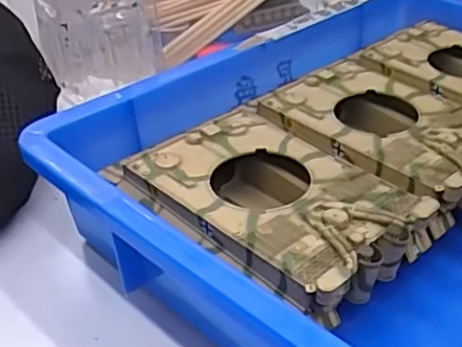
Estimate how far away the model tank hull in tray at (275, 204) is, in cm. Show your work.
Endpoints: (103, 170), (447, 223)
True span ≈ 19.6 cm
Span in pixels = √((447 − 103)² + (223 − 170)²) = 348 px
Focal length ≈ 610 px
Distance = focal length × true span ÷ span in pixels = 610 × 19.6 ÷ 348 = 34.4 cm
